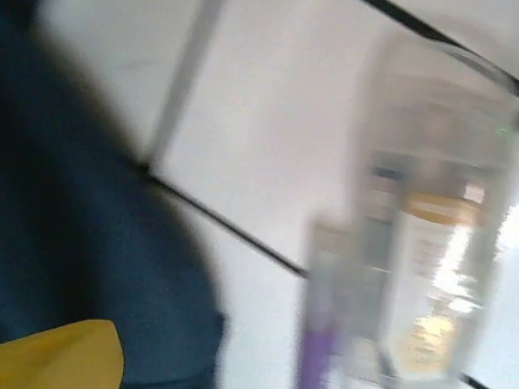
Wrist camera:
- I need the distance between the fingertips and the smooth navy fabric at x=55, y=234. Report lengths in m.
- approx. 0.128 m
